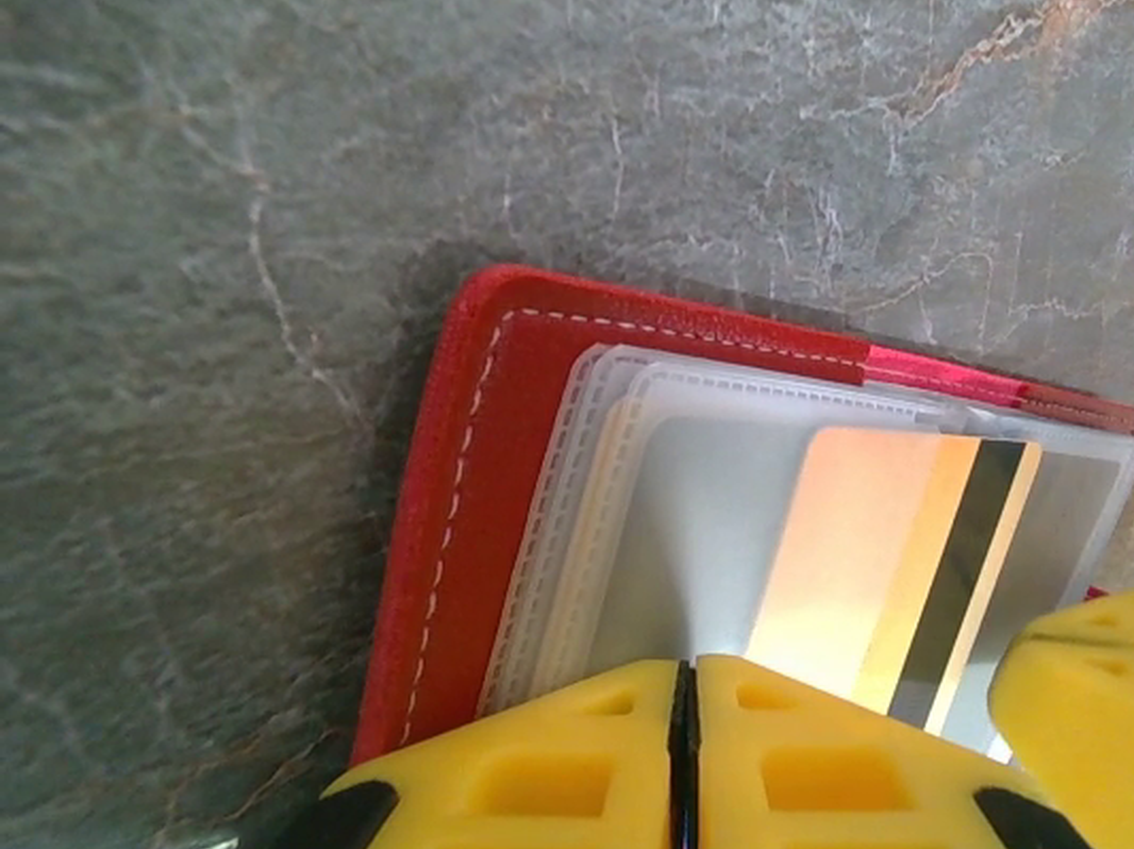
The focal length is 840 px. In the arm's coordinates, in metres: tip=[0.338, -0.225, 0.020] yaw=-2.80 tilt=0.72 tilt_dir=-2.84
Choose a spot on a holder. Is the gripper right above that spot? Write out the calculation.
Holder: pixel (437, 556)
Going straight down, the gripper lands at: (629, 648)
Error right in the image ≈ -0.023 m
Error up in the image ≈ 0.030 m
Image right, in the arm's axes = (cos(yaw), sin(yaw)) = (cos(-2.80), sin(-2.80)) = (-0.942, -0.335)
Image up, in the arm's axes = (-sin(yaw), cos(yaw)) = (0.335, -0.942)
Move = error right · image right + error up · image up = -0.023 · (-0.942, -0.335) + 0.030 · (0.335, -0.942) = (0.032, -0.021) m
New position = tip + move = (0.338, -0.225) + (0.032, -0.021) = (0.370, -0.246) m
Distance to move = √(0.032² + (-0.021)²) = 0.038 m
Lined up (within 0.02 m)? 0.038 ≥ 0.02, so no
